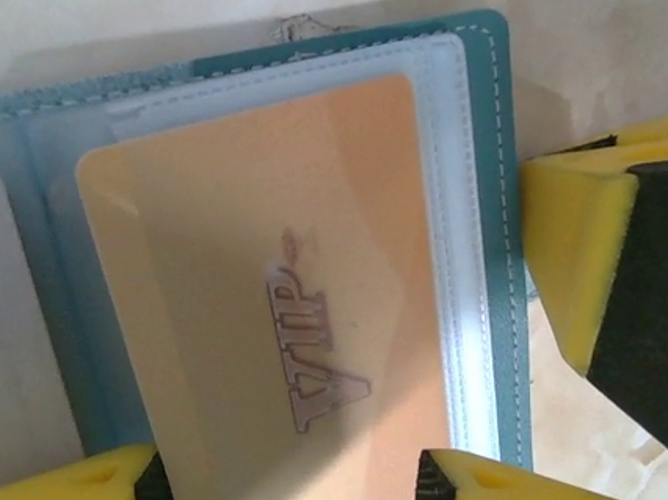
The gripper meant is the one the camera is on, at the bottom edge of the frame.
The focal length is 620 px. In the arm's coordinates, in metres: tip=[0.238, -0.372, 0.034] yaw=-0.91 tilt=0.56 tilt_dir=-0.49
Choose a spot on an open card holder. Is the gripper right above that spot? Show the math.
Open card holder: at (499, 184)
Where the gripper would land: (282, 461)
Error right in the image: about 0.048 m
Error up in the image: about 0.040 m
Image right, in the arm's axes = (cos(yaw), sin(yaw)) = (cos(-0.91), sin(-0.91)) = (0.614, -0.790)
Image up, in the arm's axes = (-sin(yaw), cos(yaw)) = (0.790, 0.614)
Move = error right * image right + error up * image up = 0.048 * (0.614, -0.790) + 0.040 * (0.790, 0.614) = (0.061, -0.013) m
New position = tip + move = (0.238, -0.372) + (0.061, -0.013) = (0.299, -0.385) m
Length of the move = sqrt(0.061^2 + (-0.013)^2) = 0.062 m
Lined up (within 0.02 m)? 0.062 >= 0.02, so no
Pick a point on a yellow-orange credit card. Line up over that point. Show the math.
Yellow-orange credit card: at (273, 264)
Where the gripper would land: (282, 461)
Error right in the image: about -0.001 m
Error up in the image: about 0.033 m
Image right, in the arm's axes = (cos(yaw), sin(yaw)) = (cos(-0.91), sin(-0.91)) = (0.614, -0.790)
Image up, in the arm's axes = (-sin(yaw), cos(yaw)) = (0.790, 0.614)
Move = error right * image right + error up * image up = -0.001 * (0.614, -0.790) + 0.033 * (0.790, 0.614) = (0.025, 0.021) m
New position = tip + move = (0.238, -0.372) + (0.025, 0.021) = (0.263, -0.351) m
Length of the move = sqrt(0.025^2 + 0.021^2) = 0.033 m
Lined up to begin with (within 0.02 m)? 0.033 >= 0.02, so no
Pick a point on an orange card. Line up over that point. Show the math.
Orange card: at (273, 325)
Where the gripper would land: (282, 461)
Error right in the image: about -0.001 m
Error up in the image: about 0.023 m
Image right, in the arm's axes = (cos(yaw), sin(yaw)) = (cos(-0.91), sin(-0.91)) = (0.614, -0.790)
Image up, in the arm's axes = (-sin(yaw), cos(yaw)) = (0.790, 0.614)
Move = error right * image right + error up * image up = -0.001 * (0.614, -0.790) + 0.023 * (0.790, 0.614) = (0.018, 0.015) m
New position = tip + move = (0.238, -0.372) + (0.018, 0.015) = (0.256, -0.357) m
Length of the move = sqrt(0.018^2 + 0.015^2) = 0.023 m
Lined up to begin with (within 0.02 m)? 0.023 >= 0.02, so no
